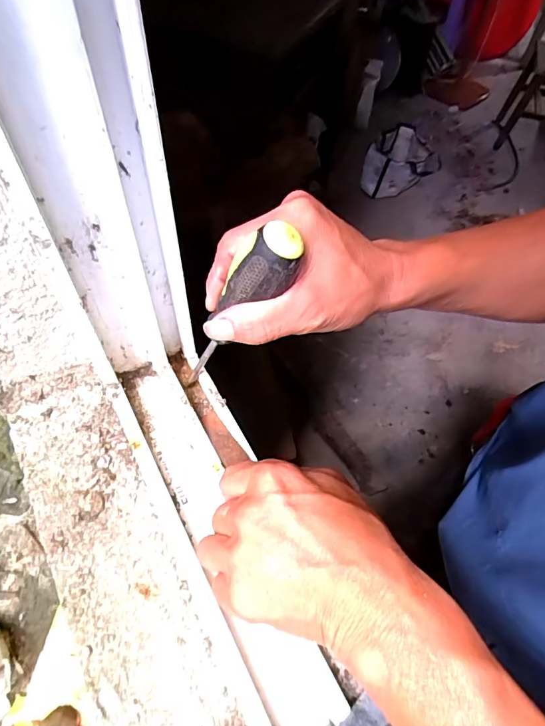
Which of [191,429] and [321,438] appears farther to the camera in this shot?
[321,438]

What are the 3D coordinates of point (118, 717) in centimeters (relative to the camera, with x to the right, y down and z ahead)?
(-9.5, 22.0, 25.9)

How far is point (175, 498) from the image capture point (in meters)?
0.33

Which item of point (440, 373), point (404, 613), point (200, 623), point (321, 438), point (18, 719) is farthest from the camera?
point (440, 373)

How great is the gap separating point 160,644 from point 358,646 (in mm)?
149

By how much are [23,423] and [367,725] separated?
0.33 meters

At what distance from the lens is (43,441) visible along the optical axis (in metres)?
0.36

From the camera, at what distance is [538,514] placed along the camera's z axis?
28.5cm

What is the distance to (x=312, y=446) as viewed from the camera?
4.424 ft

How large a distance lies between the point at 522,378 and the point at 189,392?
156.5 centimetres

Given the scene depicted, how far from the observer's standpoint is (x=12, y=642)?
3.319 ft

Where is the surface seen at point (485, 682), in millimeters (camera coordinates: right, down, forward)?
(92, 139, 183)

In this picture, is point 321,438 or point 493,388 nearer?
point 321,438

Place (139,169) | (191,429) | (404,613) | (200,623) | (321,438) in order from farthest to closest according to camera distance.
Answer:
(321,438) → (191,429) → (200,623) → (139,169) → (404,613)

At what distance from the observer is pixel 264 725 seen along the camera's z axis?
0.26 m

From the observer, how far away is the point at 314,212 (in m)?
0.26

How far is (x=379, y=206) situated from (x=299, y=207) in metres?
2.20

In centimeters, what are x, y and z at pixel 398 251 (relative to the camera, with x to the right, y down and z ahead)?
(8.6, -7.5, 29.8)

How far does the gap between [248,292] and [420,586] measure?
17.8 cm

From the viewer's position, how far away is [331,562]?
215 millimetres

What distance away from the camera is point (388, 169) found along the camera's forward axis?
2187 millimetres

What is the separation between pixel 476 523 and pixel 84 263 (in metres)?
0.37

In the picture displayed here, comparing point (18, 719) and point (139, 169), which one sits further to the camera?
point (18, 719)
